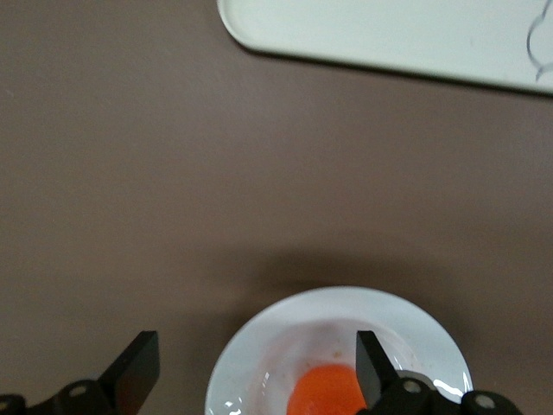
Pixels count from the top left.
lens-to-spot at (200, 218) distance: 289 millimeters
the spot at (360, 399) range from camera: 270 millimeters
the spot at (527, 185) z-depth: 284 millimeters
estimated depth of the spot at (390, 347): 287 millimeters
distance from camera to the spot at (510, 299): 296 millimeters
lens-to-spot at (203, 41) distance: 271 millimeters
